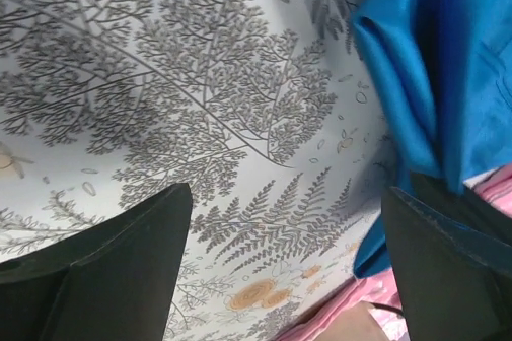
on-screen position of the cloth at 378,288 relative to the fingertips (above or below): below
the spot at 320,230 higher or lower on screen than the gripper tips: lower
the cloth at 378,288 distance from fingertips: 343mm
